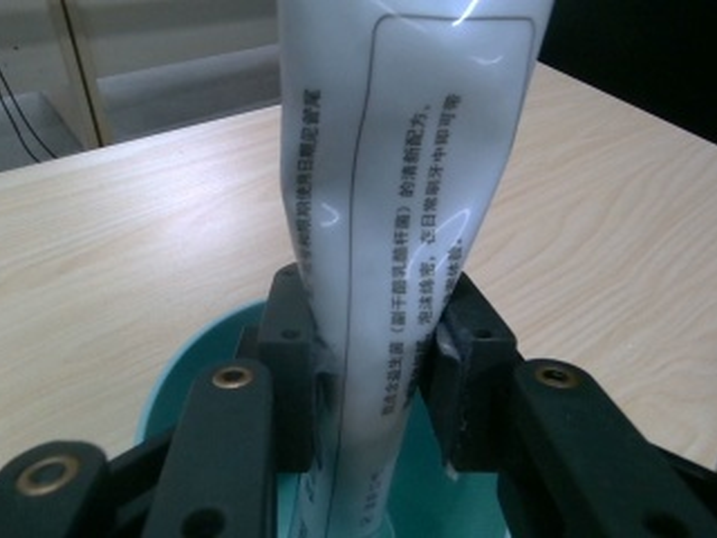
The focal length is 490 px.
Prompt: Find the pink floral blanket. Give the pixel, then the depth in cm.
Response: I don't see a pink floral blanket.

Prompt: Compute the depth of the tube at 406,191 in camera coordinates.
Response: The tube at 406,191 sits about 7.4 cm away.

